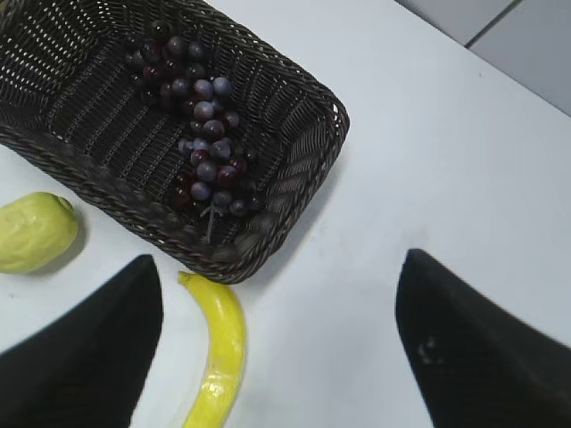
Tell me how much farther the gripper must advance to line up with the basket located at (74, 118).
approximately 340 millimeters
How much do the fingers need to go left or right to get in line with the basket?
202 millimeters left
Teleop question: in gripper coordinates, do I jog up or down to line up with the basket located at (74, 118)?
down
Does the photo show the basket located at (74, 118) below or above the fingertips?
above
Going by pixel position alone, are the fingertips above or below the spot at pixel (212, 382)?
above
